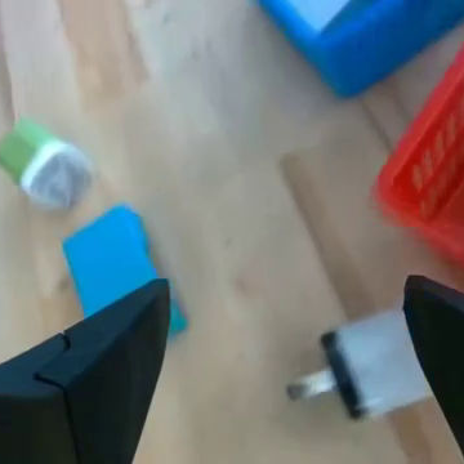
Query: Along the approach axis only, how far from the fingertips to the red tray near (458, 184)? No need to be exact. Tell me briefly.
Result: 6 cm forward.
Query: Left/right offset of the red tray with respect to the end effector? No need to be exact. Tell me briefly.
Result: 7 cm right, approximately.
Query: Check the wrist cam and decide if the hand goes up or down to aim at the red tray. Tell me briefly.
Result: Up in the wrist-cam view.
